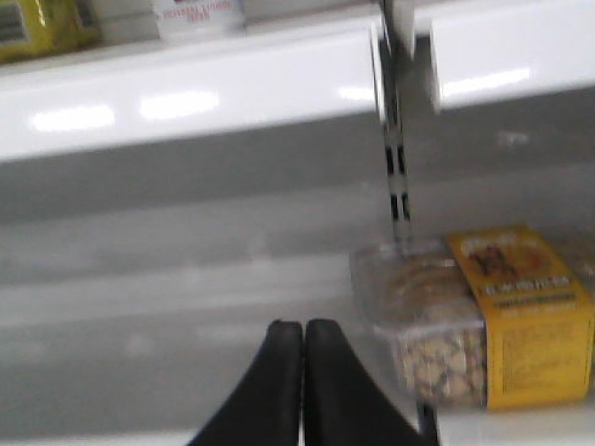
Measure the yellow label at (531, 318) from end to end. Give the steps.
True size ≈ 15.2 cm
Endpoints: (509, 226), (552, 401)
Apparent size = √((552 - 509)² + (401 - 226)²) = 180 px
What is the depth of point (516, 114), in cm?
57.2
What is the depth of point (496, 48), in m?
0.20
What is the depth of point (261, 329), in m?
0.63
